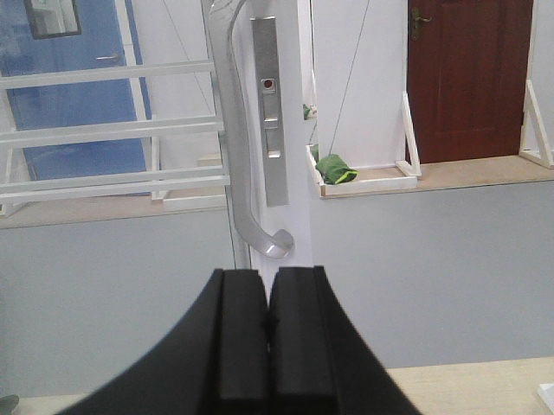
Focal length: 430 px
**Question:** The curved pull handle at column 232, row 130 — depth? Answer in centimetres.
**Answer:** Around 47.1 centimetres.

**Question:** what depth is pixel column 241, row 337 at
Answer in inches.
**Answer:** It's about 3.5 inches away.

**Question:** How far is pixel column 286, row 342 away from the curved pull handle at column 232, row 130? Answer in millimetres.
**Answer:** About 399 millimetres.

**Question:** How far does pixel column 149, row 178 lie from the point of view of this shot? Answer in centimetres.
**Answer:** I'd say 52.9 centimetres.

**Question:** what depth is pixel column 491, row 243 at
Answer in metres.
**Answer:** About 2.047 metres from the camera.

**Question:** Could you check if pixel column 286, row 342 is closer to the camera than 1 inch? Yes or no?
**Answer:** no

